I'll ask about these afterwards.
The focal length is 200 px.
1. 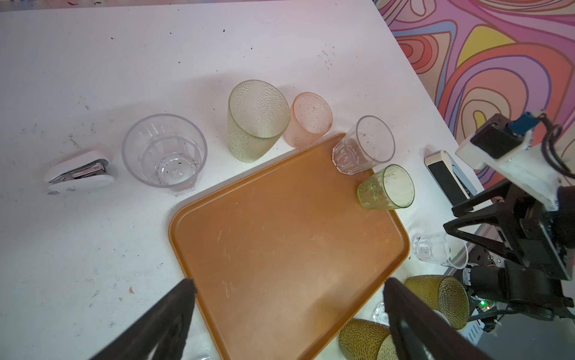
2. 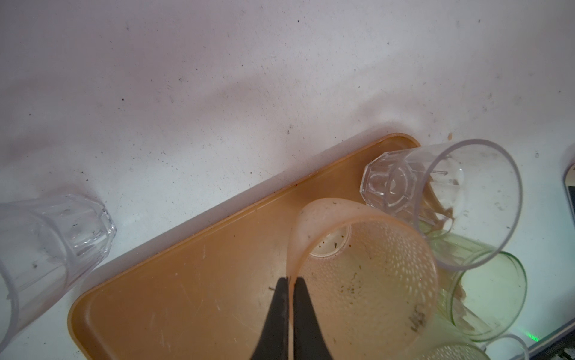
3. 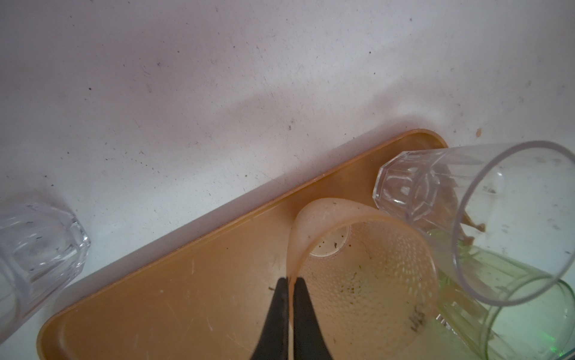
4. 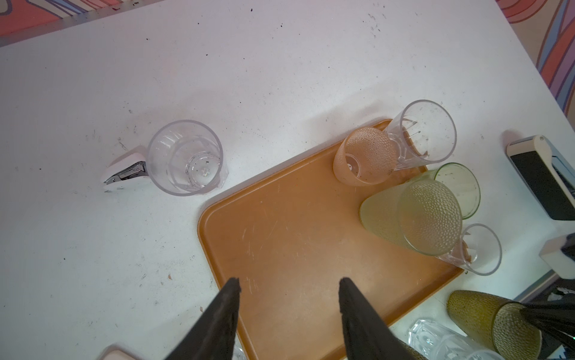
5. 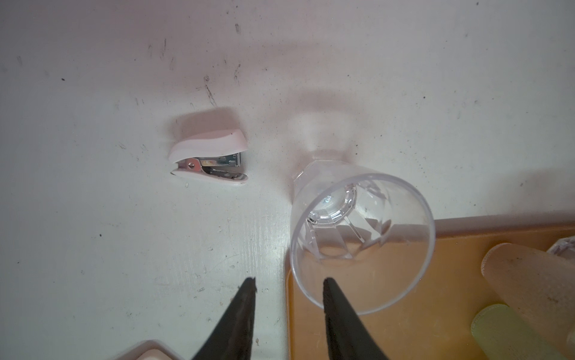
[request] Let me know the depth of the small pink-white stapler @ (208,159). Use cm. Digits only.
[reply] 16.0
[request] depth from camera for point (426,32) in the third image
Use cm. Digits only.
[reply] 16.9
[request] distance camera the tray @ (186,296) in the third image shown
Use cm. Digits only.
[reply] 18.0
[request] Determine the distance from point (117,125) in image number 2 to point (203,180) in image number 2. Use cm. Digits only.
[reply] 8.5
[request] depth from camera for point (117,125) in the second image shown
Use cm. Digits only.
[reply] 17.8
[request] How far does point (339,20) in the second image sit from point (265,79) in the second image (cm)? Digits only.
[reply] 8.9
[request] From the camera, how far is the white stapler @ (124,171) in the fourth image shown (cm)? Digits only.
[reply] 28.2
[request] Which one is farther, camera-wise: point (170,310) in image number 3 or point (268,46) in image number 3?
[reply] point (170,310) in image number 3
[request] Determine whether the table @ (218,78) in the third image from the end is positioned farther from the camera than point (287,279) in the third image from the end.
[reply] Yes
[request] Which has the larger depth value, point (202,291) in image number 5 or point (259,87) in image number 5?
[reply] point (202,291) in image number 5
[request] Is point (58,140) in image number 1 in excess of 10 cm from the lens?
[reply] Yes
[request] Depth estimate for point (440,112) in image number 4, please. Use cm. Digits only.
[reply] 28.2
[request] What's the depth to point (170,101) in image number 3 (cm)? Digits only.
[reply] 15.4
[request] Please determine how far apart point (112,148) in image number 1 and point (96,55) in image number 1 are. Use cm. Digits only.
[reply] 14.5
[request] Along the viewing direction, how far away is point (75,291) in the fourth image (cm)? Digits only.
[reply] 27.2
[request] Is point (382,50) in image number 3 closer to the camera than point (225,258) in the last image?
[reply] Yes
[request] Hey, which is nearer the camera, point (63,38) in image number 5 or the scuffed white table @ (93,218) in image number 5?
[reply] point (63,38) in image number 5
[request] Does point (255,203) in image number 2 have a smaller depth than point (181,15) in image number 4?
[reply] Yes
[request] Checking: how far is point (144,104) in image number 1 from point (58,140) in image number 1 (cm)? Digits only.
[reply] 11.0
